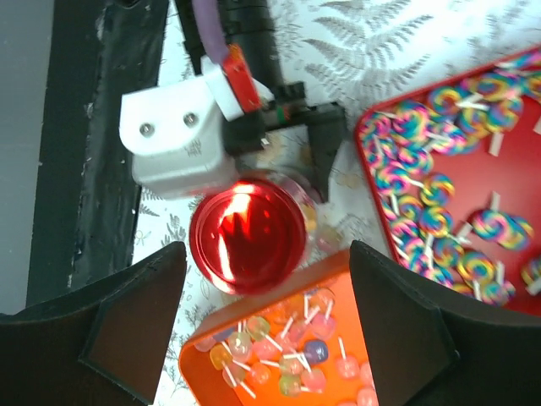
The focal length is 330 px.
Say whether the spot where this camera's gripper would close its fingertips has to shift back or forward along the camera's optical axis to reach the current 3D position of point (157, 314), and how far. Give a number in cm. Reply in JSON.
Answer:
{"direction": "back", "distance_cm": 3.6}

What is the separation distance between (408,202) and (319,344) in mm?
153

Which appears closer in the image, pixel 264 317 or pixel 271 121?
pixel 271 121

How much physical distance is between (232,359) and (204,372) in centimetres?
3.1

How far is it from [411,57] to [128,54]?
25.5 cm

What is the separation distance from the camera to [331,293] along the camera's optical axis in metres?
0.301

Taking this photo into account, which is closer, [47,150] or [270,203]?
[270,203]

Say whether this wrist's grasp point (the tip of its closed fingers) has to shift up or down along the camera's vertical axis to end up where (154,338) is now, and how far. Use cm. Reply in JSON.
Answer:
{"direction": "down", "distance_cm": 2.5}

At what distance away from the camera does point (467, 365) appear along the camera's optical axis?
0.061m

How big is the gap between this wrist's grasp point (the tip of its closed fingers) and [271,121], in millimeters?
73

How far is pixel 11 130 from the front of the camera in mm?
352

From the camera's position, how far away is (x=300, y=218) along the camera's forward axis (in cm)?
17.5

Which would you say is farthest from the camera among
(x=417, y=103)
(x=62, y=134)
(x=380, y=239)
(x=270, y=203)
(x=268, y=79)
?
(x=62, y=134)

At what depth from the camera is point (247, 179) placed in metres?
0.171

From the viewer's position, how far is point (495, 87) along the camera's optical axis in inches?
9.27

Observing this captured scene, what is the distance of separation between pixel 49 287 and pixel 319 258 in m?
0.304

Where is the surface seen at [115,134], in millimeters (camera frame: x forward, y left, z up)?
(329, 155, 72)

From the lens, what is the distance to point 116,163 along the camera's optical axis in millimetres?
333

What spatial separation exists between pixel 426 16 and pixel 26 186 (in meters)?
0.422

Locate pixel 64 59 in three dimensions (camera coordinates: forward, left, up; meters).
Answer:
(0.329, 0.207, 0.147)

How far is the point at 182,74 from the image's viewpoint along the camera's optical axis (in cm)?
30.7

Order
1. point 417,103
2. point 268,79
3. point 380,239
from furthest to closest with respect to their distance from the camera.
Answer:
point 380,239, point 417,103, point 268,79

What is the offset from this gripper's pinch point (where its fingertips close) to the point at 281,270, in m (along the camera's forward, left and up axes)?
(0.024, -0.007, -0.014)

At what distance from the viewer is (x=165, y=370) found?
353 millimetres

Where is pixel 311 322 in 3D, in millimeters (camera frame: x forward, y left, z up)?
(305, -37, -106)

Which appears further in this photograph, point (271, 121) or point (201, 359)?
point (201, 359)
